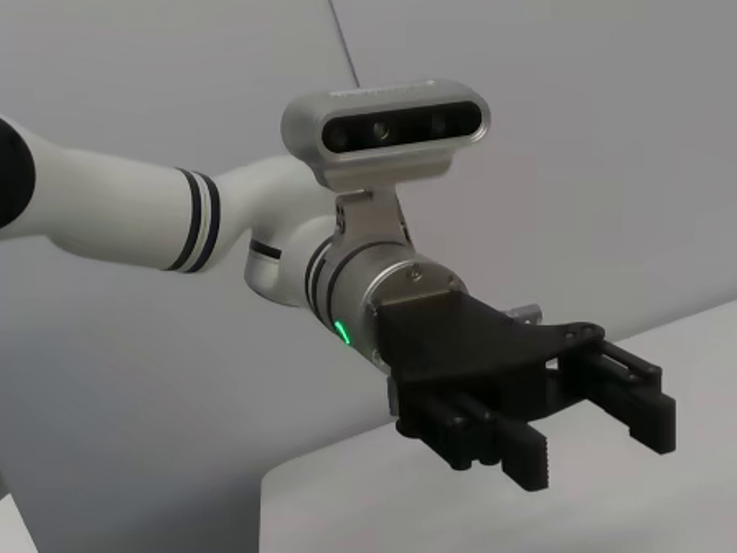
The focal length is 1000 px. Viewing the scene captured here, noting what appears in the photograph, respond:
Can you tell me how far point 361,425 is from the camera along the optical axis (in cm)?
89.0

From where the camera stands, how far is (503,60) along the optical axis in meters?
0.847

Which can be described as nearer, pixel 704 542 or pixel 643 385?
pixel 643 385

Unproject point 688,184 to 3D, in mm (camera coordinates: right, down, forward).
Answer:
(284, -82, 889)

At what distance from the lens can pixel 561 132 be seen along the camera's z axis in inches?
34.11

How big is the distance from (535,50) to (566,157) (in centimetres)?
9.5

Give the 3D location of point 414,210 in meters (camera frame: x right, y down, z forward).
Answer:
(0.040, -0.057, 0.862)

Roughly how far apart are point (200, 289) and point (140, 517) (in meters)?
0.211

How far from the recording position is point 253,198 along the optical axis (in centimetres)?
59.0

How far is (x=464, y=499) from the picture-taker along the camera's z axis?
68.5cm

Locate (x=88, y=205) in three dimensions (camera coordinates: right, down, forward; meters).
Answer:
(-0.144, -0.036, 0.522)

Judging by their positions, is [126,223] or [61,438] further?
[61,438]

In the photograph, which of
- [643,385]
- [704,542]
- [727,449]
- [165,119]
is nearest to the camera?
[643,385]

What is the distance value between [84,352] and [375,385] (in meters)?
0.249

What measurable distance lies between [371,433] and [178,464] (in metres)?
0.171

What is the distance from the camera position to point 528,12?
842mm

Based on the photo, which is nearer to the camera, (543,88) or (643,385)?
(643,385)

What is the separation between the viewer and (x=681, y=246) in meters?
0.898

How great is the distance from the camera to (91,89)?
80.2cm

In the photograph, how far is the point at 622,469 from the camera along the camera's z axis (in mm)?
650

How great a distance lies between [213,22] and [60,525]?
44.6 centimetres

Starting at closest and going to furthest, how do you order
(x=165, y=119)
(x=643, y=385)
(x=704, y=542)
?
(x=643, y=385), (x=704, y=542), (x=165, y=119)

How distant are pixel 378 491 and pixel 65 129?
0.376 metres
